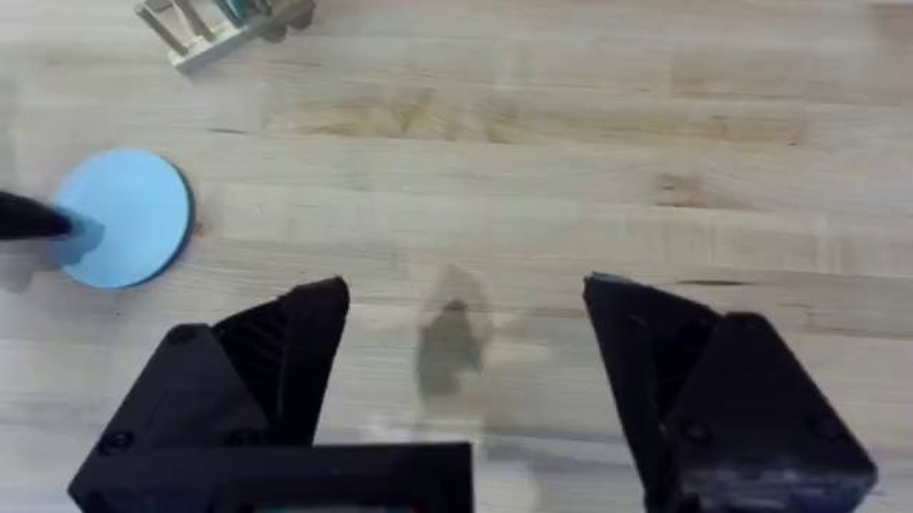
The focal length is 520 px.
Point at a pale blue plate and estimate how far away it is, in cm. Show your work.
Pixel: (121, 197)
Edges: (120, 150), (120, 287)
Apparent size = 287 - 150 = 137 px
Real size: about 11.4 cm
Depth = focal length * real size / apparent size = 520 * 11.4 / 137 = 43.3 cm
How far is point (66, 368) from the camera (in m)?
0.405
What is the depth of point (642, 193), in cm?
40.6
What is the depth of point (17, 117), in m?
0.446
